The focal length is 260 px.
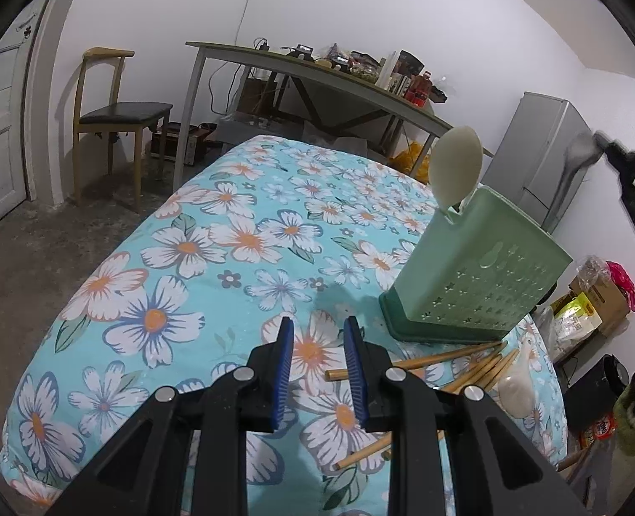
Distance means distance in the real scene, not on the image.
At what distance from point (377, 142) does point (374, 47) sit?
0.834 m

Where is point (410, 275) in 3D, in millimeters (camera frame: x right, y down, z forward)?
(78, 14, 206)

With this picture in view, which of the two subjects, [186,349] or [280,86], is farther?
[280,86]

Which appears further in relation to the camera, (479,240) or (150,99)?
(150,99)

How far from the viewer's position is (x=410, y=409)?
0.058m

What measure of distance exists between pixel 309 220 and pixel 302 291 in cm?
11.7

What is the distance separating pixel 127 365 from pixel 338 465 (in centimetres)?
12.5

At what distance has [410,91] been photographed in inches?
41.40

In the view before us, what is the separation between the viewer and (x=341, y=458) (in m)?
0.108

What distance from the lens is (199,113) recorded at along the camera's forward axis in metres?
1.582

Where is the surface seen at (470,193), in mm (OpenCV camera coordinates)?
(99, -42, 144)

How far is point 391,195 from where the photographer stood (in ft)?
1.572

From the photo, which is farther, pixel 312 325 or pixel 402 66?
pixel 402 66

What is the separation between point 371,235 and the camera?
1.063ft

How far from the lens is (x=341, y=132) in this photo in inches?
62.43

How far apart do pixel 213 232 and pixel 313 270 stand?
9.5 centimetres

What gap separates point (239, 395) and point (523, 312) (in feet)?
0.981

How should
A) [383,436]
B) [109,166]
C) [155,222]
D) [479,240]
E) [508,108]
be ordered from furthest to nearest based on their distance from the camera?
[508,108] → [109,166] → [155,222] → [479,240] → [383,436]

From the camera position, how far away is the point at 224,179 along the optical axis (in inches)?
11.55

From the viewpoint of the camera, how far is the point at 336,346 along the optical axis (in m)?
0.174

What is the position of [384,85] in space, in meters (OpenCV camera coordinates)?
(0.333, -0.860, 1.049)

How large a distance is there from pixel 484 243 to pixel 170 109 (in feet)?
4.136

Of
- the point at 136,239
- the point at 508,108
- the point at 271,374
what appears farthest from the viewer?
the point at 508,108
